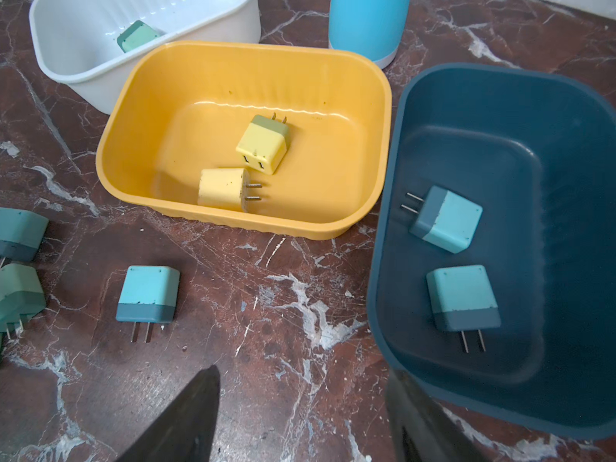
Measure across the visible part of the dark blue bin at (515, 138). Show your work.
Physical size ≈ 24.5 cm
Opposite edges: (497, 417), (548, 74)
Apparent size = √((548 − 497)² + (417 − 74)²) = 347 px
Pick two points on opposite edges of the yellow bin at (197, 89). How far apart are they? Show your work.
Physical size ≈ 24.4 cm
Opposite edges: (113, 111), (387, 154)
Apparent size = √((387 − 113)² + (154 − 111)²) = 277 px
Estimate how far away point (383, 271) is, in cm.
23.6
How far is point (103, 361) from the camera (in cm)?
23.8
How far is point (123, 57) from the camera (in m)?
0.25
